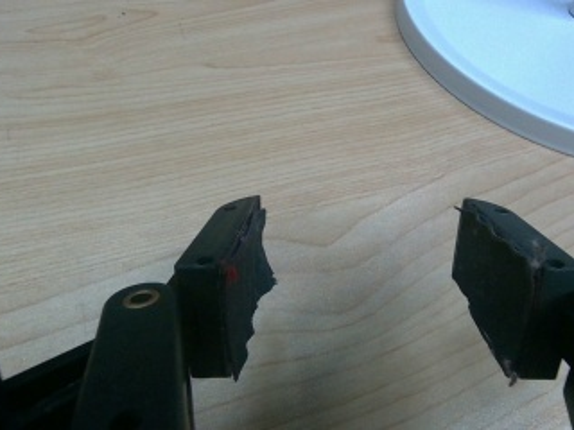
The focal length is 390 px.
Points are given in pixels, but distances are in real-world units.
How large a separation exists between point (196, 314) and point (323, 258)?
0.07 metres

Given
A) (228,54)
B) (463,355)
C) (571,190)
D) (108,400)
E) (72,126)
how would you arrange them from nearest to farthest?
(108,400), (463,355), (571,190), (72,126), (228,54)

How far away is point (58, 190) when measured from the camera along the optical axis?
15.4cm

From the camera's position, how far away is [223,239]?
79mm

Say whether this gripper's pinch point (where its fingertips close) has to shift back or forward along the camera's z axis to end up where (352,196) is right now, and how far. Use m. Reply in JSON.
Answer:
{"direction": "forward", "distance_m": 0.038}

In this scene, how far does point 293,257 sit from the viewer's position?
137 millimetres

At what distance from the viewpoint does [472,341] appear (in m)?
0.12

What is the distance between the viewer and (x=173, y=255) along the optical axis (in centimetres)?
13.8

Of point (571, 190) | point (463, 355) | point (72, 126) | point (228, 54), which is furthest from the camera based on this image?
point (228, 54)

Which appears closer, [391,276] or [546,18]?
[391,276]

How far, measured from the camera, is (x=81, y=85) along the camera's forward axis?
18.5cm

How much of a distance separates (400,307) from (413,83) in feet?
0.38

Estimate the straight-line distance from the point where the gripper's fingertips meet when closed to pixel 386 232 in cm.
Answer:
3.3

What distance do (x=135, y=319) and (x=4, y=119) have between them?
156mm

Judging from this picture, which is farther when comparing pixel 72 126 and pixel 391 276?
pixel 72 126

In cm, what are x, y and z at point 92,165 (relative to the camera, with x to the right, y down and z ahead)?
(-7.5, -1.9, 16.0)

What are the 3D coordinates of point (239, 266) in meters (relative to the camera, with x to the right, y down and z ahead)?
(-0.009, 0.010, 0.077)

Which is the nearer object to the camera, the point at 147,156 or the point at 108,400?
the point at 108,400

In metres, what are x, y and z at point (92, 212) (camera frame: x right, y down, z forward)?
(-0.070, -0.001, 0.148)

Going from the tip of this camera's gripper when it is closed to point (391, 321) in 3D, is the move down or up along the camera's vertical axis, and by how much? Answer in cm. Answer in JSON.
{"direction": "down", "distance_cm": 2.7}

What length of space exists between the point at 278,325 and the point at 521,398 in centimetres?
7.7

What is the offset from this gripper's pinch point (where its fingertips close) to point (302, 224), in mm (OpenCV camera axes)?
(-15, -4, 32)

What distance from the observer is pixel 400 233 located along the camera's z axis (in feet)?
0.46

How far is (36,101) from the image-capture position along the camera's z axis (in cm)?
17.9

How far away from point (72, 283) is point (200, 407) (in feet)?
0.19

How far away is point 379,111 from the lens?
0.17 metres

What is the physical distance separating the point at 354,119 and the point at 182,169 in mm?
77
